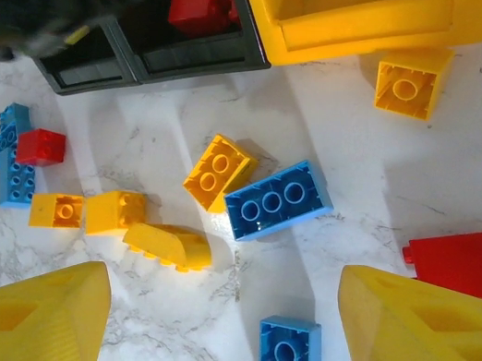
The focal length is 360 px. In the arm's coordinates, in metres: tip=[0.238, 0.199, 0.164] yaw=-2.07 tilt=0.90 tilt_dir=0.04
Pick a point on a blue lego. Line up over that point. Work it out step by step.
Blue lego: at (278, 199)
Spot straight below the gripper: (363, 268)
Offset right in the image ≈ -0.044 m
Offset up in the image ≈ 0.041 m
Image right, in the arm's axes = (cos(yaw), sin(yaw)) = (cos(-2.07), sin(-2.07)) = (-0.479, -0.878)
Image up, in the arm's axes = (-sin(yaw), cos(yaw)) = (0.878, -0.479)
Move = offset right * image right + offset up * image up = -0.044 * (-0.479, -0.878) + 0.041 * (0.878, -0.479) = (0.057, 0.019) m
Goal = tip + move = (0.238, 0.199) + (0.057, 0.019) = (0.295, 0.218) m
Distance to move = sqrt(0.057^2 + 0.019^2) = 0.060 m
Lined up already (within 0.02 m)? 0.060 >= 0.02, so no
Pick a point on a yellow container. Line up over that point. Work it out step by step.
Yellow container: at (361, 10)
Spot straight below the gripper: (363, 268)
Offset right in the image ≈ 0.025 m
Offset up in the image ≈ 0.138 m
Image right, in the arm's axes = (cos(yaw), sin(yaw)) = (cos(-2.07), sin(-2.07)) = (-0.479, -0.878)
Image up, in the arm's axes = (-sin(yaw), cos(yaw)) = (0.878, -0.479)
Move = offset right * image right + offset up * image up = 0.025 * (-0.479, -0.878) + 0.138 * (0.878, -0.479) = (0.109, -0.088) m
Goal = tip + move = (0.238, 0.199) + (0.109, -0.088) = (0.347, 0.111) m
Distance to move = sqrt(0.109^2 + (-0.088)^2) = 0.140 m
Lined up already (within 0.02 m)? 0.140 >= 0.02, so no
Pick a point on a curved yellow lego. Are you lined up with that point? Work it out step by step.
Curved yellow lego: at (167, 246)
Spot straight below the gripper: (363, 268)
Offset right in the image ≈ -0.122 m
Offset up in the image ≈ 0.013 m
Image right, in the arm's axes = (cos(yaw), sin(yaw)) = (cos(-2.07), sin(-2.07)) = (-0.479, -0.878)
Image up, in the arm's axes = (-sin(yaw), cos(yaw)) = (0.878, -0.479)
Move = offset right * image right + offset up * image up = -0.122 * (-0.479, -0.878) + 0.013 * (0.878, -0.479) = (0.070, 0.101) m
Goal = tip + move = (0.238, 0.199) + (0.070, 0.101) = (0.308, 0.300) m
Distance to move = sqrt(0.070^2 + 0.101^2) = 0.123 m
Lined up (within 0.02 m)? 0.123 >= 0.02, so no
